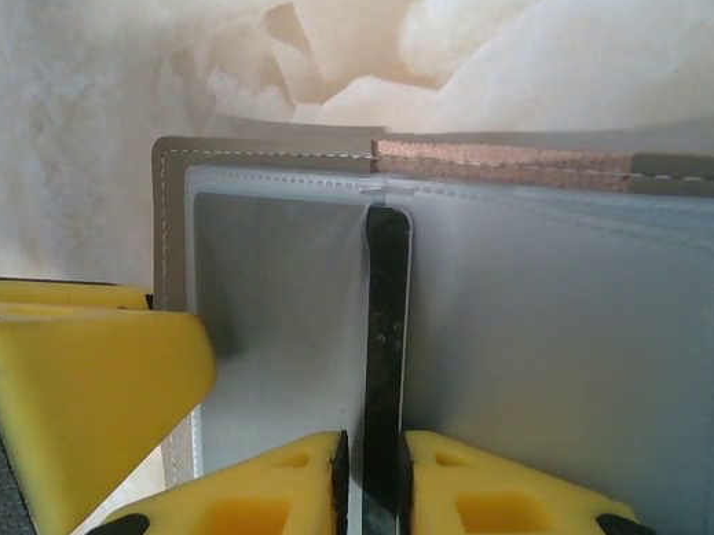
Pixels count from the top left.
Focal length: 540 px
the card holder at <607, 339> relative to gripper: right 3.2 cm / up 3.0 cm / back 0.8 cm
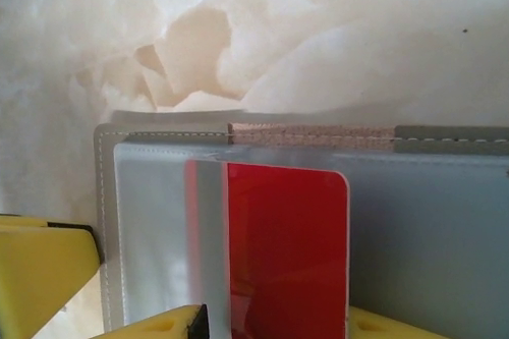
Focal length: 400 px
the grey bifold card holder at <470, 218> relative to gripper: right 4.0 cm / up 3.1 cm / back 0.3 cm
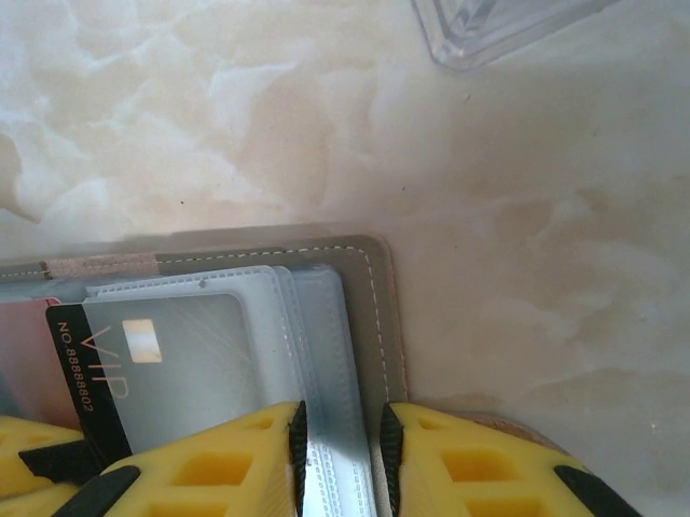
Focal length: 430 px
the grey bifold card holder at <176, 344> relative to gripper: left 4.3 cm / up 0.9 cm / forward 1.7 cm
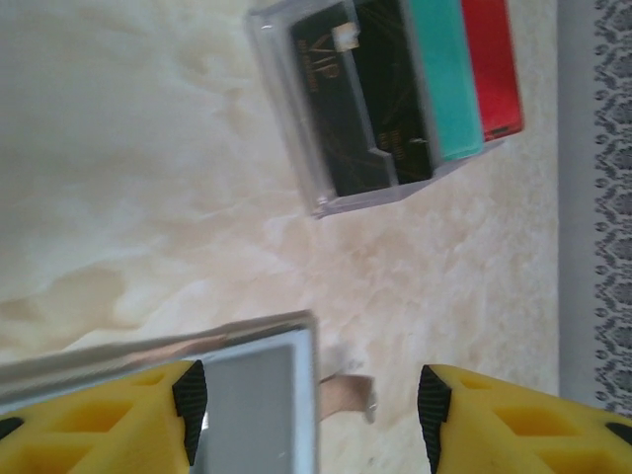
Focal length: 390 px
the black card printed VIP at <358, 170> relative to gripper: right 2.4 cm / up 1.6 cm / forward 12.9 cm
